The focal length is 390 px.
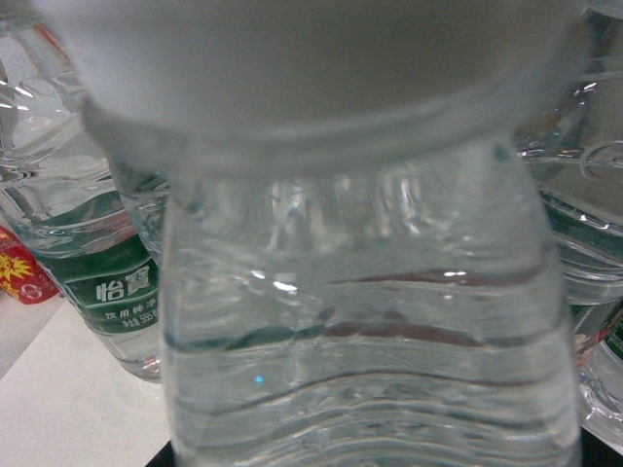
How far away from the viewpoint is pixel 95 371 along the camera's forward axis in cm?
25.1

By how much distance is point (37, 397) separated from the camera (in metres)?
0.241

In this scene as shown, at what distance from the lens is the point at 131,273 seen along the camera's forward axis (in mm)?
175

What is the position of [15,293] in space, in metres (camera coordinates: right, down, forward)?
(-0.477, 0.080, 0.606)

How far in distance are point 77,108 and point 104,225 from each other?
0.154 feet

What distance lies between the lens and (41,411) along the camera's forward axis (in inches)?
9.23

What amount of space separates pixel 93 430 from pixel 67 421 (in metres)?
0.020

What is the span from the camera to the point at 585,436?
0.253 feet

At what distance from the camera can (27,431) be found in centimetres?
22.6

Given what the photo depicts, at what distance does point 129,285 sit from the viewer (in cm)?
17.8

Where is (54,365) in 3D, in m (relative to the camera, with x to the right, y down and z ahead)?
(-0.177, 0.082, 0.258)

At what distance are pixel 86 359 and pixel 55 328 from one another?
0.045 metres

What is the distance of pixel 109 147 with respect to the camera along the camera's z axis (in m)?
0.143

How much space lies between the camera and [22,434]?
22.5 centimetres

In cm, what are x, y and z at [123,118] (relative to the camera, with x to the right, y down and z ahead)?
(-9.8, -6.2, 19.3)
